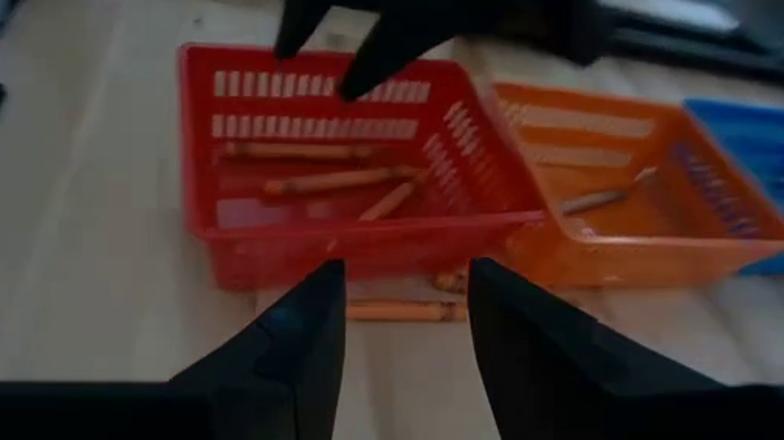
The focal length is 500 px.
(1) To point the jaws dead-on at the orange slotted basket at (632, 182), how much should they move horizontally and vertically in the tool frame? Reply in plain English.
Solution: Move the gripper 17.5 centimeters right and 5.9 centimeters down.
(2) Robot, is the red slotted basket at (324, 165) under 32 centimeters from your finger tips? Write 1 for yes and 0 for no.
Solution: 1
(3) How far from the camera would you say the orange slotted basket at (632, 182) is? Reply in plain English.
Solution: Around 34.1 centimeters.
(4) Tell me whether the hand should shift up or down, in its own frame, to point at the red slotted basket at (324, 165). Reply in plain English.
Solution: In the gripper frame, the vertical direction toward the red slotted basket at (324, 165) is down.
